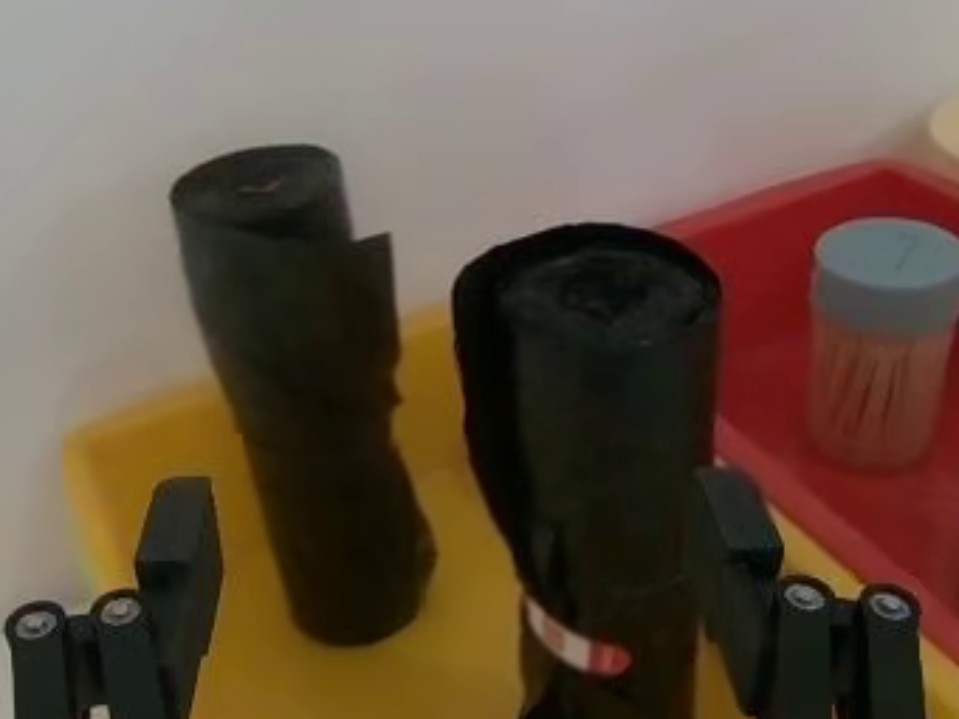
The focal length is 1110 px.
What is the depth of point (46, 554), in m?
0.391
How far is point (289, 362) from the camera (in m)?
0.301
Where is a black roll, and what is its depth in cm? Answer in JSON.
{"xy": [294, 305], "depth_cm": 28.8}
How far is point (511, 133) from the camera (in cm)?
40.1
